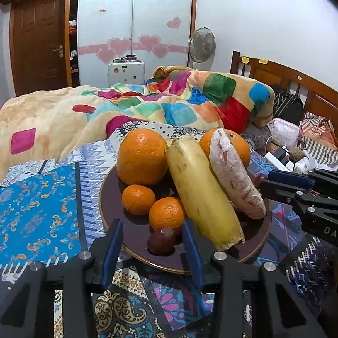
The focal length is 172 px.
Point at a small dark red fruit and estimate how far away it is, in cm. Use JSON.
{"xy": [161, 241], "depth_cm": 13.0}
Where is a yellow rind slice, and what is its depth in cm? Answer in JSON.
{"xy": [202, 193], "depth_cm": 12.6}
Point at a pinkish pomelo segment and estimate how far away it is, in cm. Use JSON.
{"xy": [235, 178], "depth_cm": 11.8}
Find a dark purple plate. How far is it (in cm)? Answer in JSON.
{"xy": [108, 206], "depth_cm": 16.8}
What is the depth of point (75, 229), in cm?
16.5
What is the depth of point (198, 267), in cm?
7.2
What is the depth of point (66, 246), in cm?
14.8
